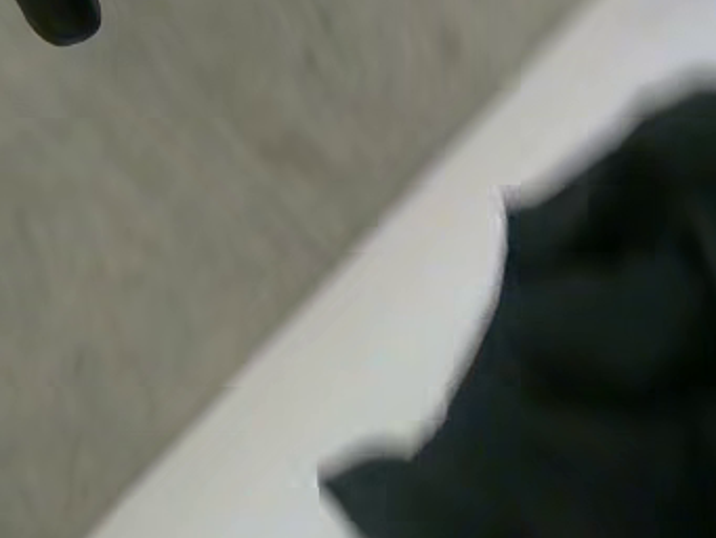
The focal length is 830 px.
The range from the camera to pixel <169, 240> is 67.2 cm.
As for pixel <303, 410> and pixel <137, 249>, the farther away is pixel <137, 249>.
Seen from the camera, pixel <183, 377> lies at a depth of 68.5 cm.
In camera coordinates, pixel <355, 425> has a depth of 48.1 cm.
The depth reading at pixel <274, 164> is 69.9 cm.
